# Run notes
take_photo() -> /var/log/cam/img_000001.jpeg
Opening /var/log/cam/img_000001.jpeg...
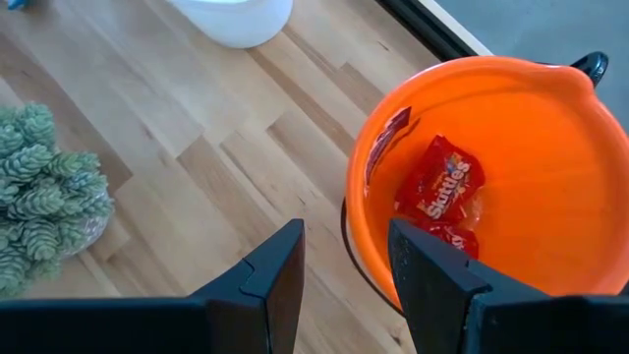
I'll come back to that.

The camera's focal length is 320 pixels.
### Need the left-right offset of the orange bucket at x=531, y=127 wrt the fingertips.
13.6 centimeters to the right.

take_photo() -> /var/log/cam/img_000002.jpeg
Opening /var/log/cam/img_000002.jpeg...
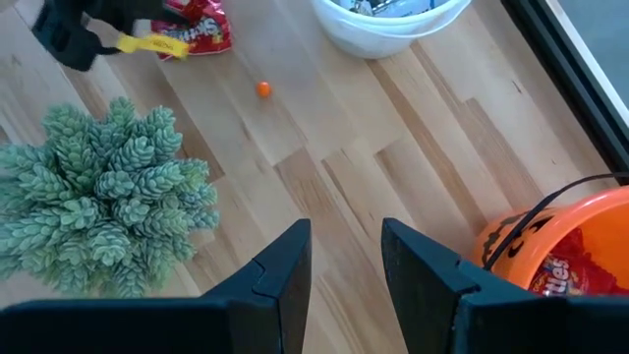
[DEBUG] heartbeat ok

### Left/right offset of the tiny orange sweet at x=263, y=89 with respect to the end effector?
6.9 centimeters to the left.

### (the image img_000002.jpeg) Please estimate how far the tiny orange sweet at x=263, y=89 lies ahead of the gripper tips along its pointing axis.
Approximately 23.2 centimeters.

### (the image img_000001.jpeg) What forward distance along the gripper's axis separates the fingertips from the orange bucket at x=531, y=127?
Approximately 12.3 centimeters.

